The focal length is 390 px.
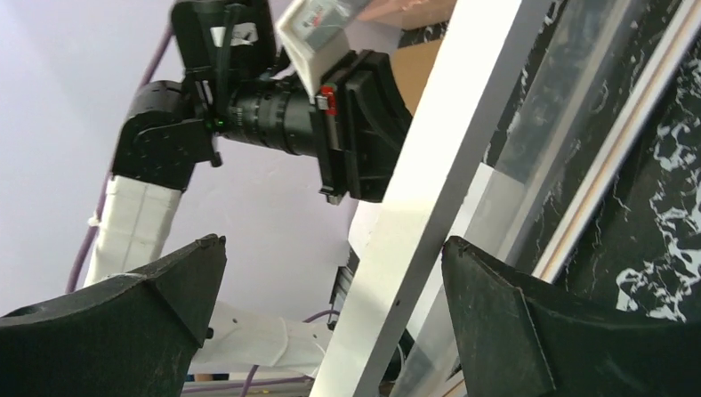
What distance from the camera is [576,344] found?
6.2 cm

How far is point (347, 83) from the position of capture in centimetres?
24.5

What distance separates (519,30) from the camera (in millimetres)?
120

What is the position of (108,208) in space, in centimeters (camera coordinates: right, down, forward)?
(-19.5, 0.8, 30.8)

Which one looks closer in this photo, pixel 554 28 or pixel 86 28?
pixel 554 28

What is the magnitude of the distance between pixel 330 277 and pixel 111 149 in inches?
20.25

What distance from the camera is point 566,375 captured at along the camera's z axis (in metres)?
0.07

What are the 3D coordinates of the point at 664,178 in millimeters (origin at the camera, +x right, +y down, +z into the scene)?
(274, -17, 333)

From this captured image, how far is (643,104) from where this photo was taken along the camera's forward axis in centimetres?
35.6

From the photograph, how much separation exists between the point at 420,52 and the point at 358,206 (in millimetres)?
342

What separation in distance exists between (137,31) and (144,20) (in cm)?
2.3

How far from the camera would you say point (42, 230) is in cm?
66.6

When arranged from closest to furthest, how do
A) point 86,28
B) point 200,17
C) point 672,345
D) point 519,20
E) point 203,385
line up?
point 672,345, point 519,20, point 200,17, point 86,28, point 203,385

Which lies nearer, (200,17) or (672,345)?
(672,345)

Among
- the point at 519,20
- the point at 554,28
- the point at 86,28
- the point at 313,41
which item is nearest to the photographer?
the point at 519,20

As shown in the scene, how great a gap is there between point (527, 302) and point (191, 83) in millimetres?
271

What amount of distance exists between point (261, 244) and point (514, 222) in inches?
20.58

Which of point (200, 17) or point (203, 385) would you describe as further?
point (203, 385)

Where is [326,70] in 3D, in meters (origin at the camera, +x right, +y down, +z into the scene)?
(-0.016, -0.083, 0.250)

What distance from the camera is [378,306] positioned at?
0.15 m

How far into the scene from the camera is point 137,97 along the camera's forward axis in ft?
1.01

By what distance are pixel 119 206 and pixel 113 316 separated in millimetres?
268

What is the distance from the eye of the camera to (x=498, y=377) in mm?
94
